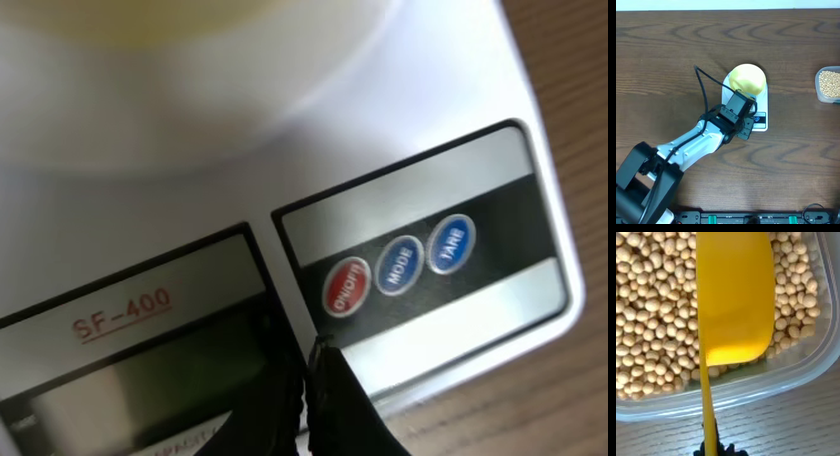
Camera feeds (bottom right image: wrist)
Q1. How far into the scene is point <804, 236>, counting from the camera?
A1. 196 mm

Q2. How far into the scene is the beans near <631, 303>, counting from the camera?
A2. 197 mm

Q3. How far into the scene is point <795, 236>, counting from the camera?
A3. 200 mm

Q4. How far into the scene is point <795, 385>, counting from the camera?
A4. 189 mm

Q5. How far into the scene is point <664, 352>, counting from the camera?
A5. 202 mm

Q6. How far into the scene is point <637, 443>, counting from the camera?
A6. 278 mm

